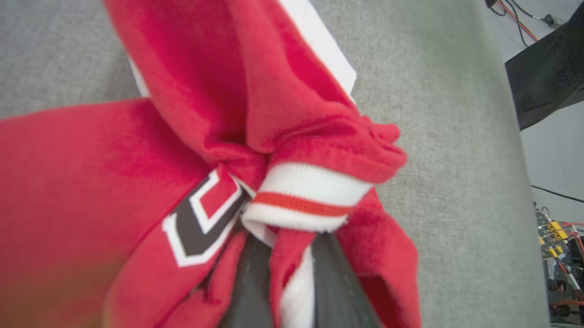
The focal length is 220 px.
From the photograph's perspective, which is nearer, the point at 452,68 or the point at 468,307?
the point at 468,307

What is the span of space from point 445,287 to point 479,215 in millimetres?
49

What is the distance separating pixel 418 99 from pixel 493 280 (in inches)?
4.43

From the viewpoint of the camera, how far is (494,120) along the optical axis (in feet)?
0.51

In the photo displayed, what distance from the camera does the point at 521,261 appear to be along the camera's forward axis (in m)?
0.13

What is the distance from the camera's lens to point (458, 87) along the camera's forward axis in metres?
0.15

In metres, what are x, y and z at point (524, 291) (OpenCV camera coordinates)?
(0.143, 0.082, 0.128)

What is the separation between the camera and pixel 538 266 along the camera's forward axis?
0.450 ft

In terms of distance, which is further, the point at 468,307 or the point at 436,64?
the point at 436,64

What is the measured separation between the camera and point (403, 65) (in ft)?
0.46

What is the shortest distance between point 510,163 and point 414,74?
0.309 ft

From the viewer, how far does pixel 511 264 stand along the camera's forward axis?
0.420 feet

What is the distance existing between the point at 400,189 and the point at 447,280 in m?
0.05

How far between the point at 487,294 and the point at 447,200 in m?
0.06

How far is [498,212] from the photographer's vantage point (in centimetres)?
13.4

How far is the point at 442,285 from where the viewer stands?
0.11 m

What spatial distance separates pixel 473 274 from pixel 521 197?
76 mm

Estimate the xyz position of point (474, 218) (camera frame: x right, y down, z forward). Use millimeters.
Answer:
(106, 35, 126)

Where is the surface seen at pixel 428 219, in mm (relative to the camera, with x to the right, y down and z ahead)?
(72, 32, 115)

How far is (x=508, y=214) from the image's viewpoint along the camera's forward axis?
13.7cm
